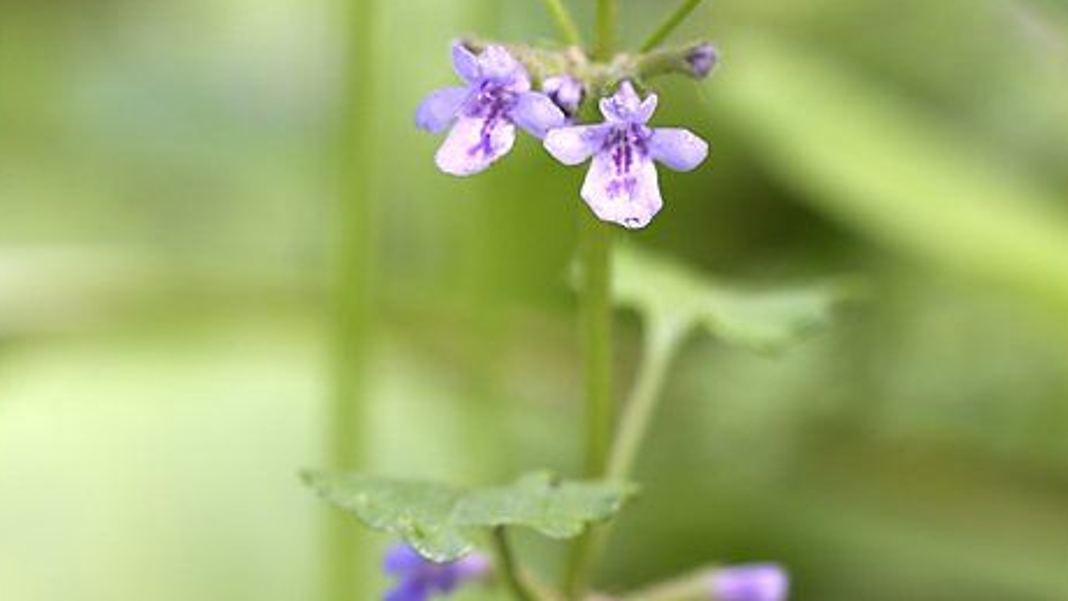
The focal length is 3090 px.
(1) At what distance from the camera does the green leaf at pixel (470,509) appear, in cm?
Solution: 22.5 centimeters from the camera.
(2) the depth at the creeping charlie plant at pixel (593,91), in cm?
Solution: Around 22.8 centimeters.
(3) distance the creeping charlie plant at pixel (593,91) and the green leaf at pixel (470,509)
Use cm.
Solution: Close to 3.2 centimeters.
